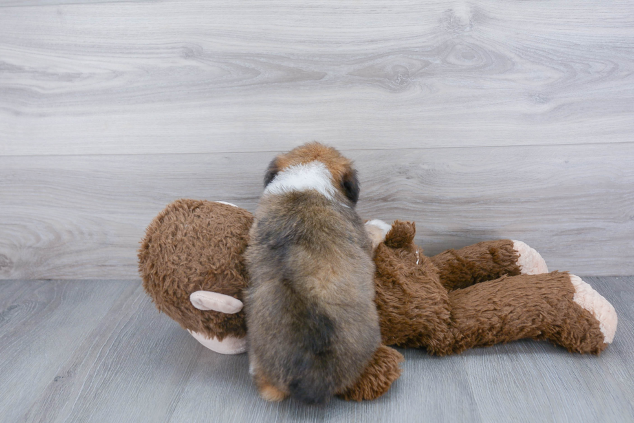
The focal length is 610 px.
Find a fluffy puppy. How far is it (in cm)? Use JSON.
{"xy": [308, 278], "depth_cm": 54.1}
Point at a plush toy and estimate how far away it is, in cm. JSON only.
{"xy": [400, 280], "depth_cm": 62.1}
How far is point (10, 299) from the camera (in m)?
0.780
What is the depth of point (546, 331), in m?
0.629
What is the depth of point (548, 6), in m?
0.652
